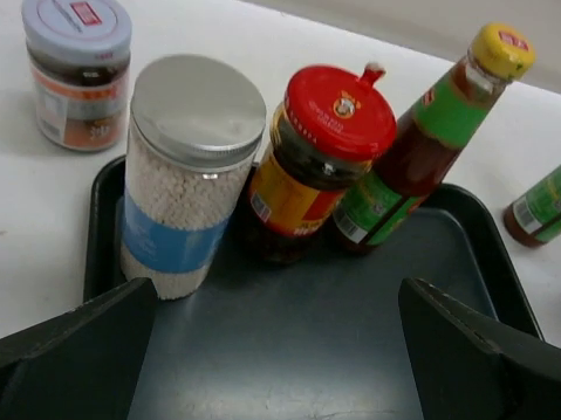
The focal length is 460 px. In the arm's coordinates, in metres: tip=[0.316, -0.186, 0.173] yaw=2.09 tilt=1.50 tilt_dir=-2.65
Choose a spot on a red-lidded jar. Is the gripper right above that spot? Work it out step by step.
Red-lidded jar: pixel (334, 123)
Spot straight below the gripper: (187, 410)
Gap right in the picture ≈ 0.037 m
Gap up in the picture ≈ 0.113 m
Picture right, in the arm's axes = (cos(yaw), sin(yaw)) = (cos(2.09), sin(2.09)) = (-0.496, 0.868)
Picture up, in the arm's axes = (-sin(yaw), cos(yaw)) = (-0.868, -0.496)
Move = gap right · picture right + gap up · picture up = 0.037 · (-0.496, 0.868) + 0.113 · (-0.868, -0.496) = (-0.116, -0.024) m
Target = tip + move = (0.316, -0.186) + (-0.116, -0.024) = (0.200, -0.210) m
Length of the move = √((-0.116)² + (-0.024)²) = 0.118 m
Lined up (within 0.02 m)? 0.118 ≥ 0.02, so no
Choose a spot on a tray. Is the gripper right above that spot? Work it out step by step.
Tray: pixel (276, 401)
Spot straight below the gripper: (187, 410)
Gap right in the picture ≈ 0.056 m
Gap up in the picture ≈ 0.009 m
Picture right, in the arm's axes = (cos(yaw), sin(yaw)) = (cos(2.09), sin(2.09)) = (-0.496, 0.868)
Picture up, in the arm's axes = (-sin(yaw), cos(yaw)) = (-0.868, -0.496)
Move = gap right · picture right + gap up · picture up = 0.056 · (-0.496, 0.868) + 0.009 · (-0.868, -0.496) = (-0.036, 0.044) m
Target = tip + move = (0.316, -0.186) + (-0.036, 0.044) = (0.280, -0.142) m
Length of the move = √((-0.036)² + 0.044²) = 0.057 m
Lined up (within 0.02 m)? 0.057 ≥ 0.02, so no
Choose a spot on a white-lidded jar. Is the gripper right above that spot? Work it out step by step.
White-lidded jar: pixel (198, 114)
Spot straight below the gripper: (187, 410)
Gap right in the picture ≈ -0.033 m, ignoring height (the point only appears right of the landing spot because of the viewpoint)
Gap up in the picture ≈ 0.080 m
Picture right, in the arm's axes = (cos(yaw), sin(yaw)) = (cos(2.09), sin(2.09)) = (-0.496, 0.868)
Picture up, in the arm's axes = (-sin(yaw), cos(yaw)) = (-0.868, -0.496)
Move = gap right · picture right + gap up · picture up = -0.033 · (-0.496, 0.868) + 0.080 · (-0.868, -0.496) = (-0.053, -0.068) m
Target = tip + move = (0.316, -0.186) + (-0.053, -0.068) = (0.263, -0.254) m
Length of the move = √((-0.053)² + (-0.068)²) = 0.086 m
Lined up (within 0.02 m)? 0.086 ≥ 0.02, so no
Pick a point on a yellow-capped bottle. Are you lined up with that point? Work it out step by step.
Yellow-capped bottle: pixel (440, 123)
Spot straight below the gripper: (187, 410)
Gap right in the picture ≈ 0.104 m
Gap up in the picture ≈ 0.136 m
Picture right, in the arm's axes = (cos(yaw), sin(yaw)) = (cos(2.09), sin(2.09)) = (-0.496, 0.868)
Picture up, in the arm's axes = (-sin(yaw), cos(yaw)) = (-0.868, -0.496)
Move = gap right · picture right + gap up · picture up = 0.104 · (-0.496, 0.868) + 0.136 · (-0.868, -0.496) = (-0.170, 0.023) m
Target = tip + move = (0.316, -0.186) + (-0.170, 0.023) = (0.146, -0.163) m
Length of the move = √((-0.170)² + 0.023²) = 0.172 m
Lined up (within 0.02 m)? 0.172 ≥ 0.02, so no
